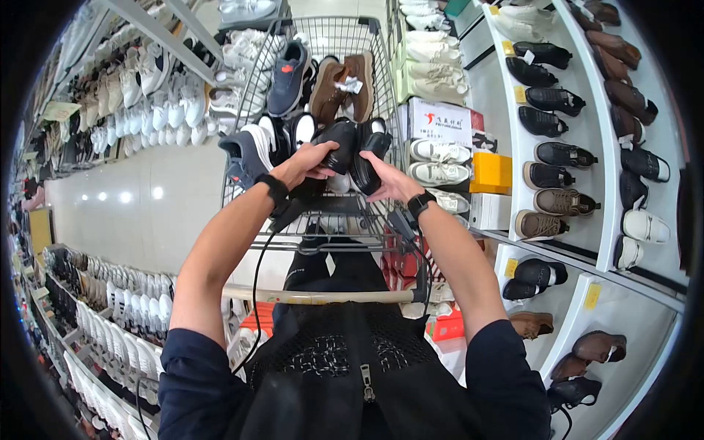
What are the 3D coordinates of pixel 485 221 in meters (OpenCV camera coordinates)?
(0.632, 0.009, 0.933)

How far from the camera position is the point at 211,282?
0.228 metres

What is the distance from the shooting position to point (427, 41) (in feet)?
2.653

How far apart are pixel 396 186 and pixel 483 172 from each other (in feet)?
2.341

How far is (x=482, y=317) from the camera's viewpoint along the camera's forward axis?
0.824 feet

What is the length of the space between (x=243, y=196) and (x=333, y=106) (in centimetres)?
54.4

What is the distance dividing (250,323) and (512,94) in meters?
1.691

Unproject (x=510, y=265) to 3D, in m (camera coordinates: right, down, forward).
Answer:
(0.638, 0.187, 0.731)

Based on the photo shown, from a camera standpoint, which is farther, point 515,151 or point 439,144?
point 439,144

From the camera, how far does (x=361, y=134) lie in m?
0.567

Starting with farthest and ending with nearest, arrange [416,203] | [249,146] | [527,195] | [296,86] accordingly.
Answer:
[527,195] → [296,86] → [249,146] → [416,203]

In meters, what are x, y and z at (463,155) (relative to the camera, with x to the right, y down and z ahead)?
(0.481, -0.274, 0.856)

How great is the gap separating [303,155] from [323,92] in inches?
15.59

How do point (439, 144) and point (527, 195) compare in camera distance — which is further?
point (439, 144)

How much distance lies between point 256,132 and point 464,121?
3.224 ft

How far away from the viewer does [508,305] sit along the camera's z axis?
77.2 cm

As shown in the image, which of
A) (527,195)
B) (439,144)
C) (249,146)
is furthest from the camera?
(439,144)

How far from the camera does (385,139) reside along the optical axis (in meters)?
0.536

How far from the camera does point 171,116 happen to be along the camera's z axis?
0.775 metres

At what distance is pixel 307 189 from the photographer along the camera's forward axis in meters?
0.632

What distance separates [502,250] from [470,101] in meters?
1.209

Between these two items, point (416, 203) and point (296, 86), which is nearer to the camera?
point (416, 203)

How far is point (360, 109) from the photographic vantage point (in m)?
0.744
